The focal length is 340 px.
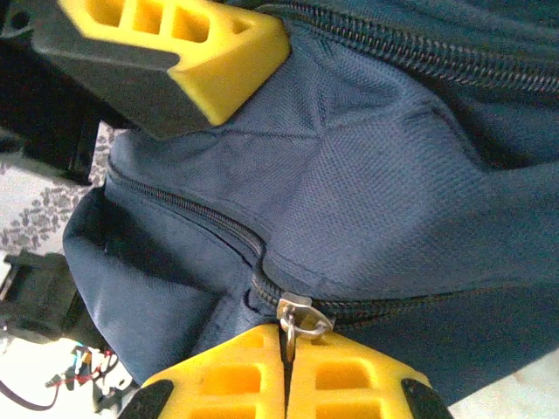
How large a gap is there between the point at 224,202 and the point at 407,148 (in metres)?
0.07

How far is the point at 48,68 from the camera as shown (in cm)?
10.9

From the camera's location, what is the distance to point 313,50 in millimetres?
98

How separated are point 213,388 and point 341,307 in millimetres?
35

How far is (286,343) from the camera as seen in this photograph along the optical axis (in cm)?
7.8

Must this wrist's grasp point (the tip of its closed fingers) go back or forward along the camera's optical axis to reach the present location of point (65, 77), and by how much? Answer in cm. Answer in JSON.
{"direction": "forward", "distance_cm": 2.3}

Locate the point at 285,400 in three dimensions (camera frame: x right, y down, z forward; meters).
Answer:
(0.001, 0.033, 0.061)

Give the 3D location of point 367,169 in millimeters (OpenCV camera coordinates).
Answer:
(21, -10, 81)

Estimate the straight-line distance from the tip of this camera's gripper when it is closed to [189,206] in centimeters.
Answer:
6.8

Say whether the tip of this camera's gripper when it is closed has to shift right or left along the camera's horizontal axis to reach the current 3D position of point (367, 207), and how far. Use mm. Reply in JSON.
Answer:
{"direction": "right", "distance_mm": 20}

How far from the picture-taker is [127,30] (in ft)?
0.30

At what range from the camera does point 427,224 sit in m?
0.07

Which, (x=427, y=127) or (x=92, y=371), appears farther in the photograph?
(x=92, y=371)

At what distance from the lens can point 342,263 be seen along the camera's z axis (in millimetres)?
82

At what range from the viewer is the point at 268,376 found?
0.07 meters

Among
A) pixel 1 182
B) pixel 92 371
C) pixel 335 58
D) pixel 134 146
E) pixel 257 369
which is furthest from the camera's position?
pixel 1 182

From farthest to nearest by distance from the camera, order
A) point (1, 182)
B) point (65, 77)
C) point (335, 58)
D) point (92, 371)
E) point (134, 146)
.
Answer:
point (1, 182) > point (92, 371) > point (134, 146) > point (65, 77) > point (335, 58)

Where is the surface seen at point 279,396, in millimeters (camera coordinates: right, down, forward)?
(0, 32, 59)

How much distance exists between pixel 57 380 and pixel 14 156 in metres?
0.48

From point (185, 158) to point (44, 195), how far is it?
62.7 centimetres

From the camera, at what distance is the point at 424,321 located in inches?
4.16

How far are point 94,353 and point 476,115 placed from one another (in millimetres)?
510

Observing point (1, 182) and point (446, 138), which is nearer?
point (446, 138)

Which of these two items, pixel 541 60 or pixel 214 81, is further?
pixel 214 81

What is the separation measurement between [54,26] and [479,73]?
0.360 feet

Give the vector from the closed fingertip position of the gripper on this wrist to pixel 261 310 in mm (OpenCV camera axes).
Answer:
(-6, -8, 3)

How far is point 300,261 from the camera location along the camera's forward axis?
0.291 feet
